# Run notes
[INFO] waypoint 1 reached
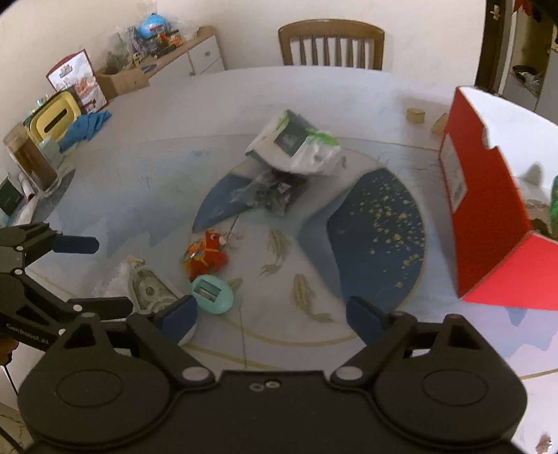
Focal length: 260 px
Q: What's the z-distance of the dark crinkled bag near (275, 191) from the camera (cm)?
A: 24.6
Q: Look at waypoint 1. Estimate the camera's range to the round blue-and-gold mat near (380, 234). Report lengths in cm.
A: 24.0
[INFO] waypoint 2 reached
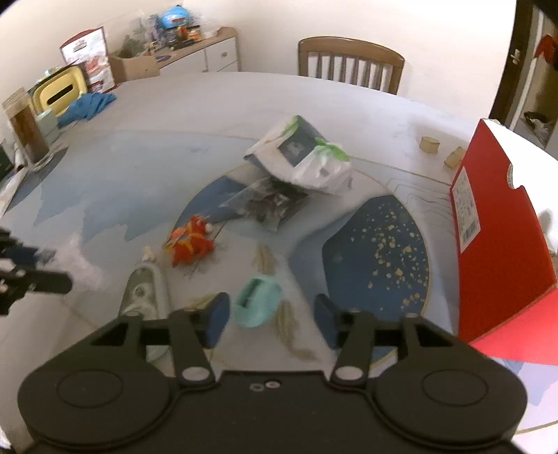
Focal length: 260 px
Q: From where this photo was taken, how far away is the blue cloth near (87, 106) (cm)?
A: 46.6
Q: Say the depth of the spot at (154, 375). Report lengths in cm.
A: 5.2
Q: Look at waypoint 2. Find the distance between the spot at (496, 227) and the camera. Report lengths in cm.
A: 15.0
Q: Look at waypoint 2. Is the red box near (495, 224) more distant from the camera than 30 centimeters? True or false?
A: False.
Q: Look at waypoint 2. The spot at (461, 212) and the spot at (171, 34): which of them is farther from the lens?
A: spot at (171, 34)
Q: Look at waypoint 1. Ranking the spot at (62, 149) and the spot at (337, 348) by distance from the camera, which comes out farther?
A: spot at (62, 149)
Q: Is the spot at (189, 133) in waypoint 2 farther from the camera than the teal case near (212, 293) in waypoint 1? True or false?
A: True.
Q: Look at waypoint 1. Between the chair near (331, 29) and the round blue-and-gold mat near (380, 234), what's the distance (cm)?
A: 105.3
